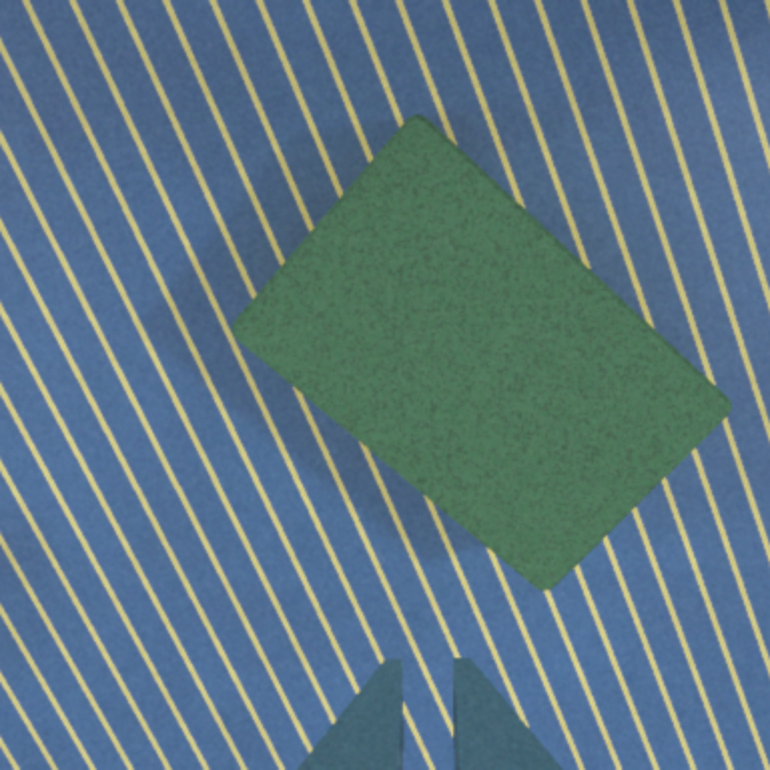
Robot self-check: advance 210 mm in gripper direction; still short of the sponge? Return a boolean.
false

How far is the sponge displaced sideways from the gripper fingers in mm?
right: 12 mm

how far is the spot at (730,119) away from the gripper tips
Measure in mm.
164 mm

Is the spot at (644,552) located at the right of the gripper, in this picture? Return a boolean.
true

How far forward until the jaws are level with the spot at (644,552) in mm?
120 mm

